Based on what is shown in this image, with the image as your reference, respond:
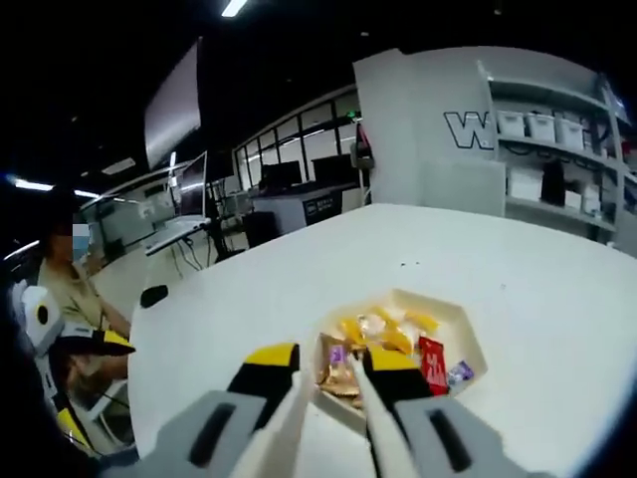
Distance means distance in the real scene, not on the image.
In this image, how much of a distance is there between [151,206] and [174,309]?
235.30 inches

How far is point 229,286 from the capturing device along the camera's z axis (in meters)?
0.459

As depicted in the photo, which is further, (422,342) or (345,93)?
(345,93)

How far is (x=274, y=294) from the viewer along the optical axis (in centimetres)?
40.9

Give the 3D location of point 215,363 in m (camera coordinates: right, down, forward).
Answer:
(-0.166, 0.169, 0.239)

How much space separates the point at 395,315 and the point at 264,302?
24.6 centimetres

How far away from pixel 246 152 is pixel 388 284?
19.417ft

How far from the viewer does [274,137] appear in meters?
4.297

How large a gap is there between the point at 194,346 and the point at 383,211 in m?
0.894

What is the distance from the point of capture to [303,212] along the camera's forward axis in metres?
2.175

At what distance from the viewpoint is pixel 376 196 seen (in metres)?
2.563

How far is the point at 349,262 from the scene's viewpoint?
0.501 meters

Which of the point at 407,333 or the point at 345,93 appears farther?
the point at 345,93

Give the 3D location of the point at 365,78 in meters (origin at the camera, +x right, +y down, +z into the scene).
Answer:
(0.476, -2.181, 1.967)

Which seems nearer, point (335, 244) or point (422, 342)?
point (422, 342)

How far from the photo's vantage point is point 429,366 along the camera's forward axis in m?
0.173

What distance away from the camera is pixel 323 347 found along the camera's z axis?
229 mm
